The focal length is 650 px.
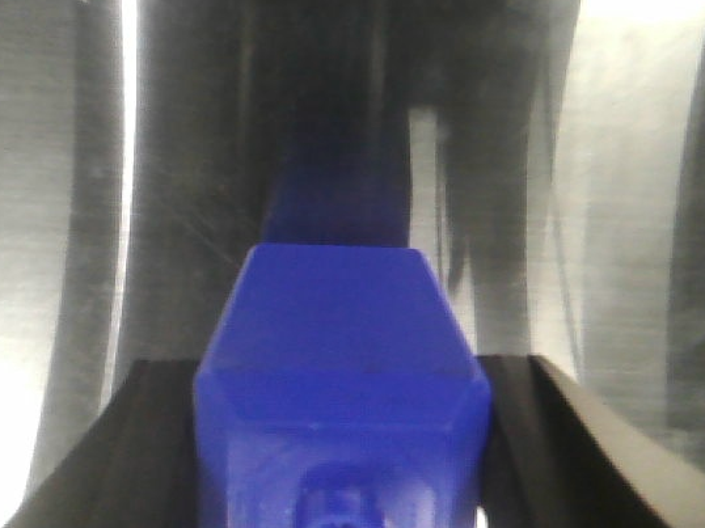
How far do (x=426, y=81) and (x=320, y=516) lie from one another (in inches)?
4.57

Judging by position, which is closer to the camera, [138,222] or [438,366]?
[438,366]

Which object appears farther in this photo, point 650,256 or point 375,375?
point 650,256

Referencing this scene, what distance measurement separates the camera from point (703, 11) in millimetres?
166

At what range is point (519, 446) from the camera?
8.8cm

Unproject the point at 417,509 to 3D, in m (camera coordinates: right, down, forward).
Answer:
(0.009, 0.033, 0.090)

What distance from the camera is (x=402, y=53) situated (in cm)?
16.5

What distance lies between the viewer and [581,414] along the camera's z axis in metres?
0.089

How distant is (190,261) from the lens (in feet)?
0.581

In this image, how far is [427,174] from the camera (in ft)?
0.570

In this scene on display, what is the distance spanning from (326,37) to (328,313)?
0.084 meters

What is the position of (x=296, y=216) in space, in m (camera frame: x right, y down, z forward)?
(-0.015, -0.013, 0.175)

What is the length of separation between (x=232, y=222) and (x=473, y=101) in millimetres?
72

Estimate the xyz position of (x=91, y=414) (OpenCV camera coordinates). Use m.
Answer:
(-0.075, 0.043, 0.188)

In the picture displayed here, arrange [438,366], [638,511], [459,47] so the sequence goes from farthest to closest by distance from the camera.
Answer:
[459,47] → [438,366] → [638,511]

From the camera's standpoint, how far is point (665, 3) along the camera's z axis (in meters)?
0.165

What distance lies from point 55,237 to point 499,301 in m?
0.123

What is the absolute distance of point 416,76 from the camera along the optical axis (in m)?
0.167

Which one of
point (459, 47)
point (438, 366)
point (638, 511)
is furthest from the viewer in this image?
point (459, 47)

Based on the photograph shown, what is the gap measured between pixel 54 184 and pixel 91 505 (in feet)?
0.387

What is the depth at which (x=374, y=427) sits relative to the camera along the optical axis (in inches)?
3.34

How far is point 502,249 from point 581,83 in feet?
0.158

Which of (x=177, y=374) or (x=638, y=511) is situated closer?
(x=638, y=511)
